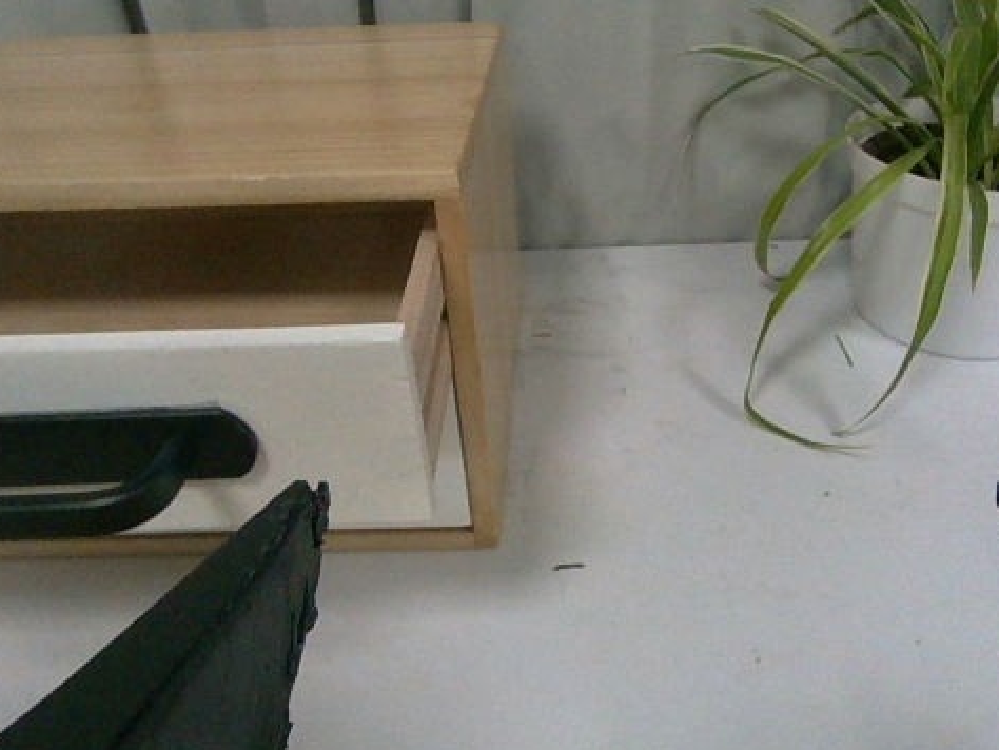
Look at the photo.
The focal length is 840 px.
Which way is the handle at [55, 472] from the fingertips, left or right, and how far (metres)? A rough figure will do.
The sideways correction needed to align the end effector with the handle at [55, 472] is 0.17 m to the left.
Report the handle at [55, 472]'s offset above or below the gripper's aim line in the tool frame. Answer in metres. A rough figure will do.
For the arm to point straight at the handle at [55, 472], its up/down shift in the gripper's own frame is 0.12 m down.
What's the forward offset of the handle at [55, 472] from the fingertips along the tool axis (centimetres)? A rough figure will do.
The remaining forward travel before the fingers are even with the handle at [55, 472] is 13 cm.
